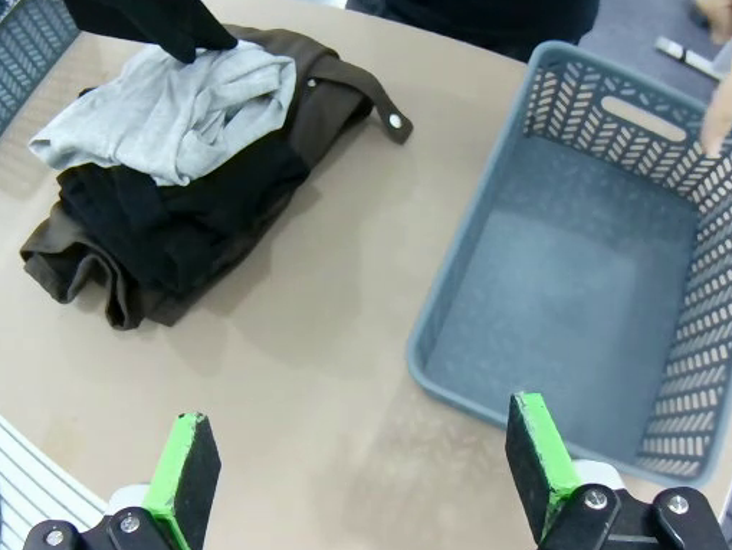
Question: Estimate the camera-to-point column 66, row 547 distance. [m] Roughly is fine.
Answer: 0.08 m

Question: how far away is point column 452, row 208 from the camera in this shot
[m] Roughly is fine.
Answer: 0.48 m

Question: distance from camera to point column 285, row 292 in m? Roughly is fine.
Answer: 0.47 m

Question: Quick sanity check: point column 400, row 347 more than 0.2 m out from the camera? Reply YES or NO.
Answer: YES

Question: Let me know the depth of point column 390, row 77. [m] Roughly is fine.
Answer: 0.54 m

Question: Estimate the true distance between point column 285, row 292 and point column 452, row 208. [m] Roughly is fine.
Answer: 0.17 m

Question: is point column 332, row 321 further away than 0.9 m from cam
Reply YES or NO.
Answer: NO

